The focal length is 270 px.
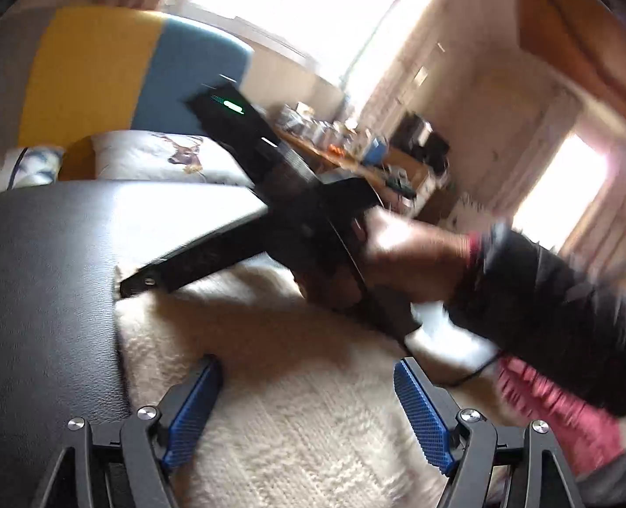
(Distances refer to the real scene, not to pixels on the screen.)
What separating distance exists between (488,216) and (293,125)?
2.28 meters

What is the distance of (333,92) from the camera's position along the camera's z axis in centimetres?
146.8

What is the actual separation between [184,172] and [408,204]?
4.945 ft

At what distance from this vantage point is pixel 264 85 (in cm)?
115.0

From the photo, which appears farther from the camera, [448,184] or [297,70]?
[448,184]

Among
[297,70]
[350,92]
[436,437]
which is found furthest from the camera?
[350,92]

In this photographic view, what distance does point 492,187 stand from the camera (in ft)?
7.80

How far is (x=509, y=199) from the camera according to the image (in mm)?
2267

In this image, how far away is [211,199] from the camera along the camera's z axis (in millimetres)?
374

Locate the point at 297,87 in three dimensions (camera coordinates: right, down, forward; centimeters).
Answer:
(-8.1, -92.3, 128.3)

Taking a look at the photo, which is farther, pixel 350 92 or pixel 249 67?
pixel 350 92

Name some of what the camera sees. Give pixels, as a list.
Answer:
- cream knitted garment [300, 416]

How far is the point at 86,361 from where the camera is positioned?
0.12 meters

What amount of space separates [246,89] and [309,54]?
45.8 centimetres

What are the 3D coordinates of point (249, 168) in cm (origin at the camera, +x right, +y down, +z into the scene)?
(-3.1, -4.3, 12.8)

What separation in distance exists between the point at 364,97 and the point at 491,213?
193.5cm

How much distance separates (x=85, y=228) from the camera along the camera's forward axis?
204 mm

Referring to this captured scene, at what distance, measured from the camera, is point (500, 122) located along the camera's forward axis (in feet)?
7.04
